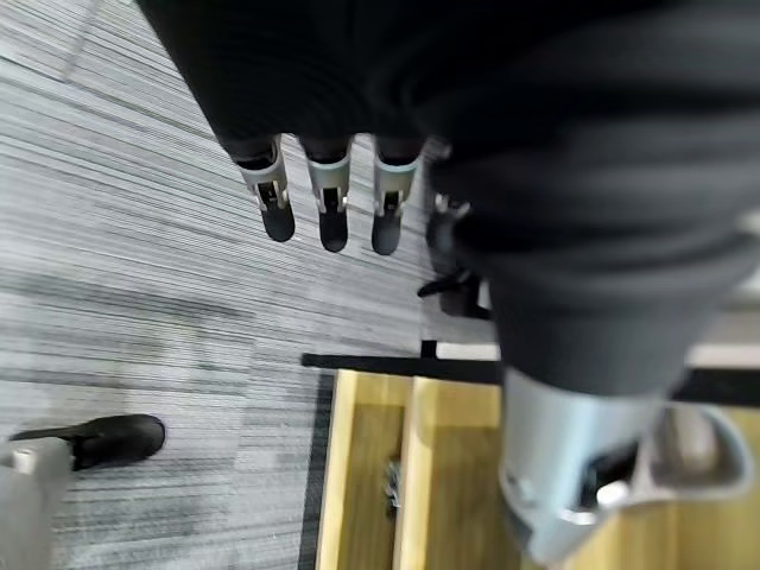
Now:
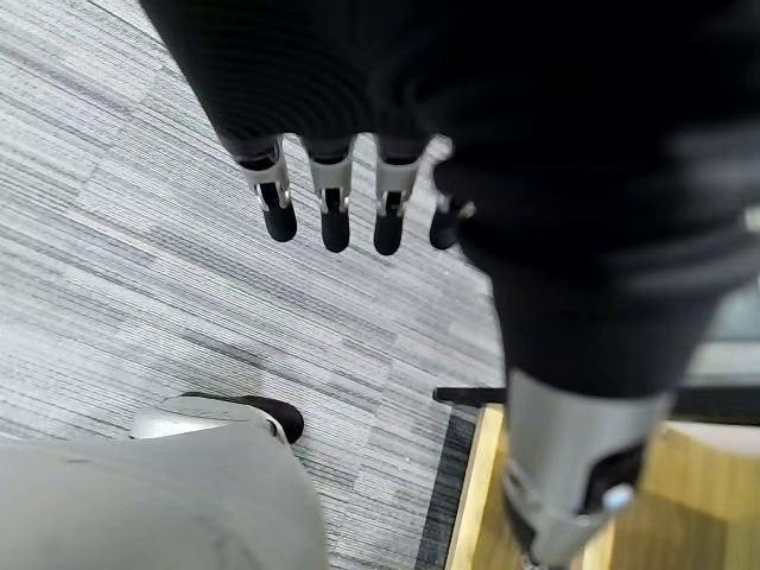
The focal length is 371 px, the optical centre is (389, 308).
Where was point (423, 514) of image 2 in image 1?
[305, 468]
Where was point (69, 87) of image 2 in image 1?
out of view
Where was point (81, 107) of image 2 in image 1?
out of view
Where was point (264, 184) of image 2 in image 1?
on the gripper
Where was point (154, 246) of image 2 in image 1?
out of view
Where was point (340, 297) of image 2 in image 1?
[178, 288]
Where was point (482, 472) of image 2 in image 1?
[348, 427]
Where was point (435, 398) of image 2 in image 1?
[303, 364]
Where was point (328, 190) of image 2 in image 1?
on the gripper
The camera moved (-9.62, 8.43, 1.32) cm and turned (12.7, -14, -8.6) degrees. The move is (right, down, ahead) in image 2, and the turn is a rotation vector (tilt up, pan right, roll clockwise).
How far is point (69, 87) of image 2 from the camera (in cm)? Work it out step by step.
Same point in image 1: out of view, so can't triangulate
Depth by eye ≈ 52.3 cm
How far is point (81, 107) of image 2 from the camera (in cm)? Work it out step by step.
Same point in image 1: out of view, so can't triangulate
Depth by eye ≈ 52.4 cm
